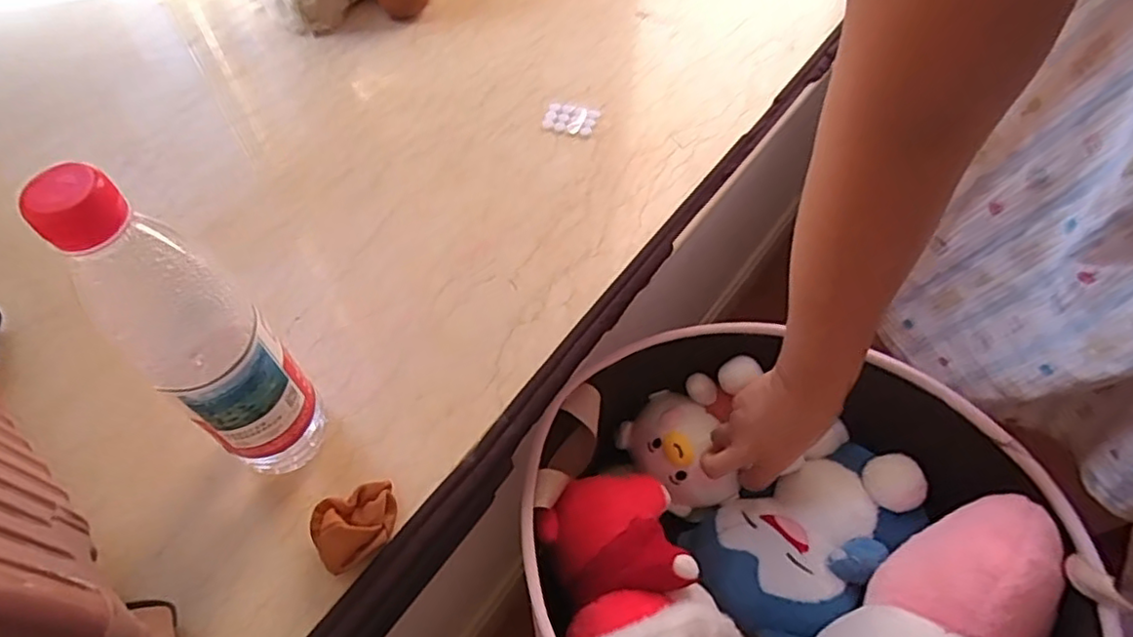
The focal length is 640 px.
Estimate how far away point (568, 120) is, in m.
0.557
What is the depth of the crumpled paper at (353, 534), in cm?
37.2
